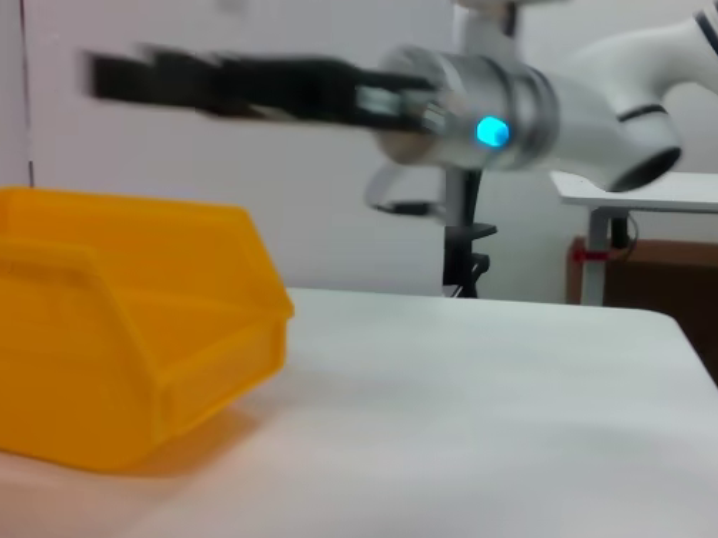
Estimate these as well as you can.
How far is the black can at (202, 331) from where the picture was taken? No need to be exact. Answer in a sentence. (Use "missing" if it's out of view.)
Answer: missing
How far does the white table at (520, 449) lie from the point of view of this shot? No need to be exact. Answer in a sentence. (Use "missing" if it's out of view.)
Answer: It's about 48 centimetres away.
